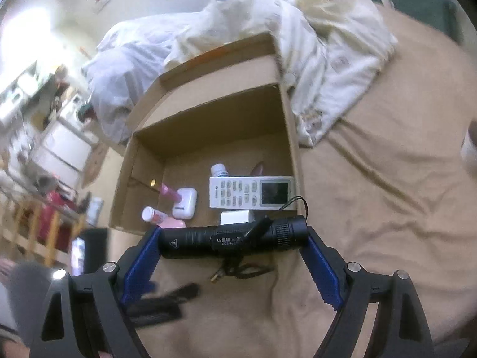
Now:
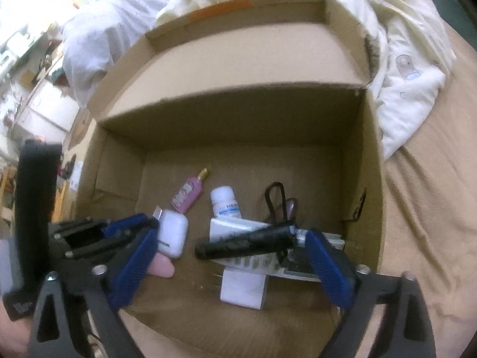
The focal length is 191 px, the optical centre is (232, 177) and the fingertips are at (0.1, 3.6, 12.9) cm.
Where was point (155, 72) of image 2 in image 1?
[169, 102]
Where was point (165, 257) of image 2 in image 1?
[180, 219]
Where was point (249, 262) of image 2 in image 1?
[236, 201]
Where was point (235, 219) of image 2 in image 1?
[225, 177]
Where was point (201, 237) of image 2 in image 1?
[206, 201]
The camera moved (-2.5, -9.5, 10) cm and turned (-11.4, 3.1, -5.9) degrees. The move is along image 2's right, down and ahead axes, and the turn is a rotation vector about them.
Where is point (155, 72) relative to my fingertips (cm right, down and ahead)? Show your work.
Same point in image 1: (169, 102)
Lens distortion: too large to triangulate
Estimated depth: about 19.8 cm
Right of the camera: about -9.7 cm
Down from the camera: about -13.1 cm
Offset = (right, down, depth) - fingertips = (-9.7, -13.1, 19.8) - (0.1, 3.6, 12.9) = (-9.8, -16.7, 6.9) cm
Between the fingers? no
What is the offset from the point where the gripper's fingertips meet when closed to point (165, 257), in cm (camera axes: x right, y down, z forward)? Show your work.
Same point in image 1: (180, 219)
Lens distortion: too large to triangulate
Estimated depth: about 21.2 cm
Right of the camera: about -8.3 cm
Down from the camera: about 10.0 cm
Offset = (right, down, depth) - fingertips = (-8.3, 10.0, 21.2) - (0.1, 3.6, 12.9) = (-8.4, 6.4, 8.3) cm
Between the fingers? no
